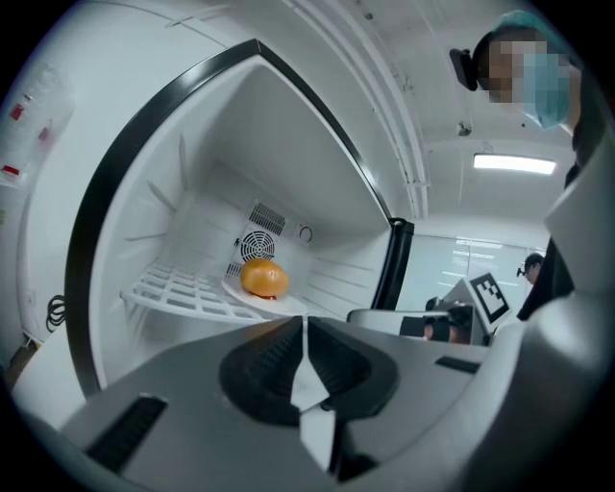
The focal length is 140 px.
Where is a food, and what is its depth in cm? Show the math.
Position in the image: (263, 279)
Endpoints: (241, 270), (287, 286)
Size in the image = √((287 − 241)² + (286 − 270)²) = 49 px
True size ≈ 8.1 cm
Depth = focal length × true size / size in the image = 140 × 8.1 / 49 = 23.1 cm
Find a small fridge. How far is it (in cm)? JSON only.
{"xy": [235, 166], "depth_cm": 25.4}
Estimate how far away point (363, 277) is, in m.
0.311
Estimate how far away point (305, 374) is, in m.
0.276
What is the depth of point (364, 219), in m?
0.311
